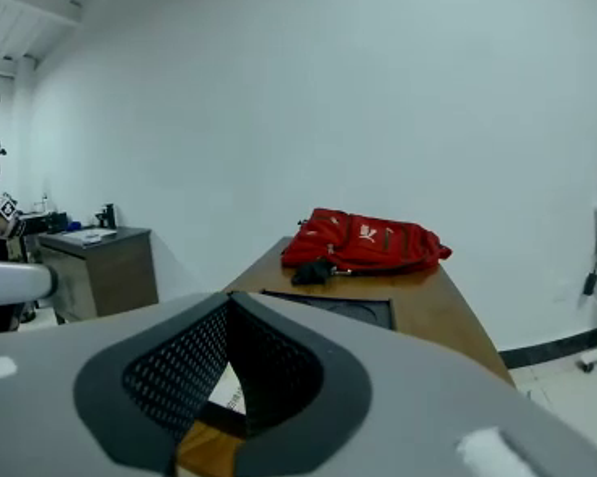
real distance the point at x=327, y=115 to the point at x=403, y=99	32.7 cm
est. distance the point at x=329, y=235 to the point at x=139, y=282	126.1 cm
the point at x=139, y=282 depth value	137.4 cm
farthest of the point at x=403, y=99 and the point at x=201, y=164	the point at x=201, y=164
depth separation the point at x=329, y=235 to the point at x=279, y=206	33.3 cm
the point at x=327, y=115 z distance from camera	99.0 cm
